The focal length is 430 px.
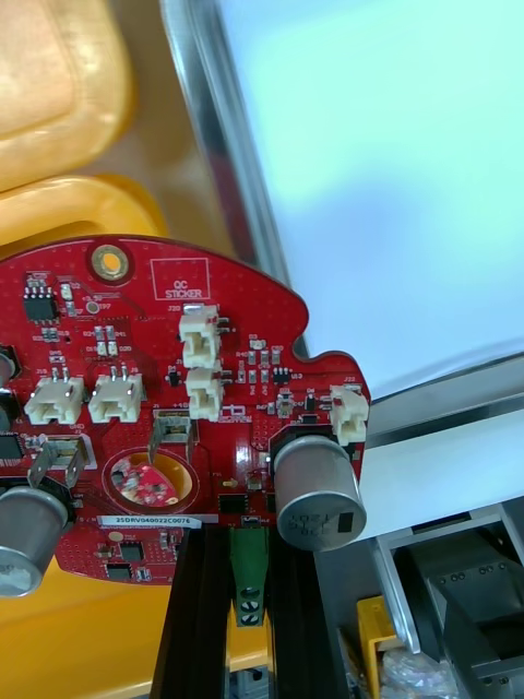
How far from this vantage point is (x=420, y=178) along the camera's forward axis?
0.686 ft

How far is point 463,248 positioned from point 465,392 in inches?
3.26

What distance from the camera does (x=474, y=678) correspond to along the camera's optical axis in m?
0.364

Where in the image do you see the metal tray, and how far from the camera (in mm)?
[228, 185], 184 mm

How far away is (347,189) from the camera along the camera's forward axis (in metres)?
0.208

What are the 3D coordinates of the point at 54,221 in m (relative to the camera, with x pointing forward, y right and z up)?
(0.141, -0.065, 0.039)

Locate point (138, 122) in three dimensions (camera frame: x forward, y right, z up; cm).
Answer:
(19.0, -5.1, 9.6)

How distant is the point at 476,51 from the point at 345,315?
0.437ft

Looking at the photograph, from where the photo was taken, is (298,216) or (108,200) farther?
(298,216)

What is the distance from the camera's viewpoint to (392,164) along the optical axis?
0.205 m

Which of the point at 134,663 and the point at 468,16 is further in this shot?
the point at 134,663

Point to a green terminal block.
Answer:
(248, 575)

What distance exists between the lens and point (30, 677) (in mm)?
294

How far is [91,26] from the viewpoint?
4.68 inches

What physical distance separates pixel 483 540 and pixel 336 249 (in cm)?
55.2

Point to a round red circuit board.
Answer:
[164, 359]

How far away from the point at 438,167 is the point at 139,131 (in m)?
0.143

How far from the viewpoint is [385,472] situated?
302mm

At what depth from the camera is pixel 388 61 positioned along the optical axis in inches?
7.30

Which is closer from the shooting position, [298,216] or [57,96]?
[57,96]
